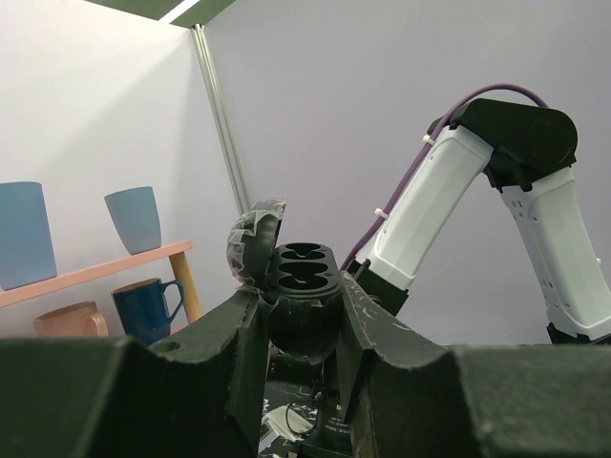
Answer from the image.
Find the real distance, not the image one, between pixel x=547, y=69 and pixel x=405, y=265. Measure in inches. Between pixel x=547, y=69 and pixel x=405, y=265, the distance is 21.9 inches.
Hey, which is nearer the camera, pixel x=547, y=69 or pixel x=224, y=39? Of pixel x=547, y=69 and pixel x=224, y=39, the one in front from the camera's view is pixel x=547, y=69.
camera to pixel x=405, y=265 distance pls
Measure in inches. The distance from the camera to pixel x=405, y=265 is 15.3 inches.
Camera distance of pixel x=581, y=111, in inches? The distance from the camera to pixel x=581, y=111 is 26.0 inches.
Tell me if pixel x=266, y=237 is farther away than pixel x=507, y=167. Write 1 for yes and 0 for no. 0
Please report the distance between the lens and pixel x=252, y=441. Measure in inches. The depth at pixel x=252, y=441 is 3.4 inches.
